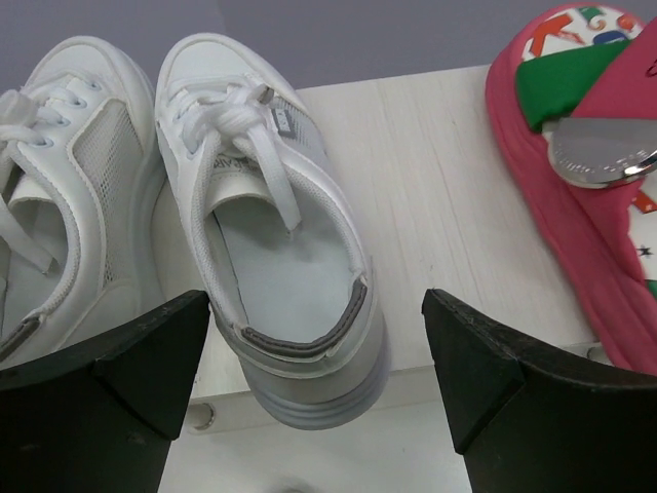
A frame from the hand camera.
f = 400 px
The distance from the camera to the flip-flop at x=585, y=154 comes out to 6.9 in.
The depth of point x=335, y=158 is 9.9 in.
Point x=402, y=460 and point x=18, y=392 differ in depth, and the closer of them is point x=18, y=392.
The distance from the camera to point x=501, y=261 comes out to 8.5 in.
Point x=571, y=76 is farther from the camera than point x=43, y=458 by 5.4 in.
Point x=442, y=91 sits 10.7 in from the camera.
